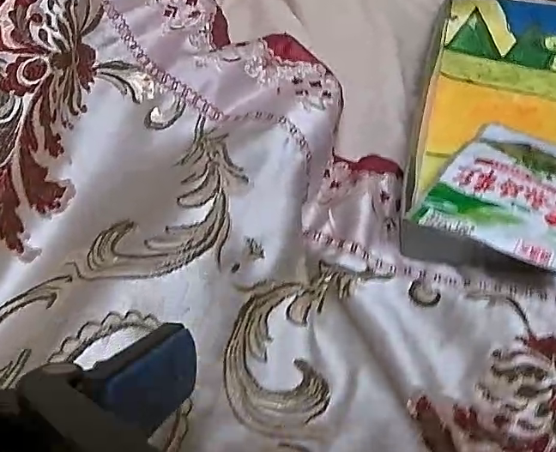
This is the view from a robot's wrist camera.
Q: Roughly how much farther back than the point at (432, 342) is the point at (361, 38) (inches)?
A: 5.9 in
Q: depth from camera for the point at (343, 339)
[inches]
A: 12.2 in
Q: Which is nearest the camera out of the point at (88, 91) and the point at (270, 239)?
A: the point at (270, 239)
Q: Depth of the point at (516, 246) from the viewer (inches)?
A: 12.5 in
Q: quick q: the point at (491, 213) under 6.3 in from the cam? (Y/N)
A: N
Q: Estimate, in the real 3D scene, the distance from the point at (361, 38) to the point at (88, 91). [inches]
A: 8.0 in
